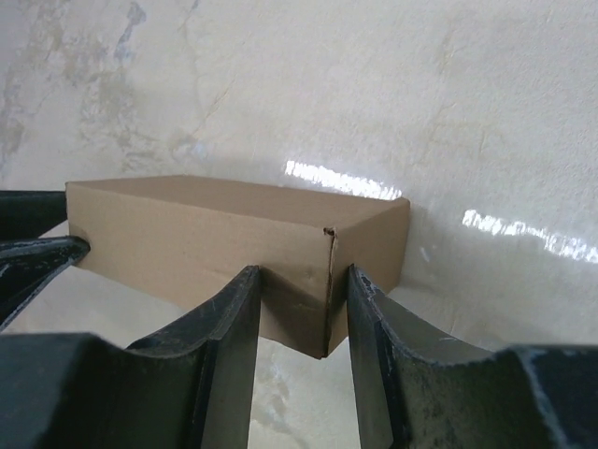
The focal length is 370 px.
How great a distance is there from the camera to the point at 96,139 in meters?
0.371

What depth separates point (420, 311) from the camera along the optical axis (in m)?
0.208

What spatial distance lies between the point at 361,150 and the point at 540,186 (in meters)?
0.101

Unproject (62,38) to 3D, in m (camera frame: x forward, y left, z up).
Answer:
(0.416, 0.280, 0.219)

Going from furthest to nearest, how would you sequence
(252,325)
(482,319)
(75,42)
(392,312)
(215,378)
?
(75,42) → (482,319) → (252,325) → (392,312) → (215,378)

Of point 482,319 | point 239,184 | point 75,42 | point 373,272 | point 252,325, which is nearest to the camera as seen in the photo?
point 252,325

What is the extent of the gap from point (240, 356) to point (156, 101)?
0.300m

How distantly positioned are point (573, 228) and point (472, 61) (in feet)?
0.341

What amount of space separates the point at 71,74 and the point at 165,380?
0.469 metres

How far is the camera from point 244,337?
0.102 m

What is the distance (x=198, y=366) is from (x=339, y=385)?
18.6 cm

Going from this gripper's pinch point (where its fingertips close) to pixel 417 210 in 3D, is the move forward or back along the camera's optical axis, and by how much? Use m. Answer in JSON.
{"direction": "forward", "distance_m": 0.063}

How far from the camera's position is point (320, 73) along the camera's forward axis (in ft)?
0.817

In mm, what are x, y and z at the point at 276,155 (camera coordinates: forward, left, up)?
(263, 22, 53)

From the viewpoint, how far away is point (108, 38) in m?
0.372

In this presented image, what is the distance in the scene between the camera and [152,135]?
1.079 feet

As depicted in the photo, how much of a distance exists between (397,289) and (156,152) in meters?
0.240

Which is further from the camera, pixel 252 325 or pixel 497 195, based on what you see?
pixel 497 195

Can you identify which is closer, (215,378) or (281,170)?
(215,378)

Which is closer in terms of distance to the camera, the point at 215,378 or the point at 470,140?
the point at 215,378

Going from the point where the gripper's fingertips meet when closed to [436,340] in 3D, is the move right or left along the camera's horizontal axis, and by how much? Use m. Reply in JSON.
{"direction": "right", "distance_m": 0.028}

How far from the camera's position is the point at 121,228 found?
0.640 feet

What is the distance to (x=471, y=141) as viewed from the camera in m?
0.201

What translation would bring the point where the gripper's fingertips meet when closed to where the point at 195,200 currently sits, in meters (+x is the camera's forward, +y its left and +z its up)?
(0.030, 0.053, 0.032)

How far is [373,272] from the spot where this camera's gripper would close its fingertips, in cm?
4.0

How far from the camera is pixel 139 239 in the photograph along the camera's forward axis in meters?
0.189

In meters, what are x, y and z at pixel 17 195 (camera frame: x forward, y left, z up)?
(0.210, 0.168, 0.020)
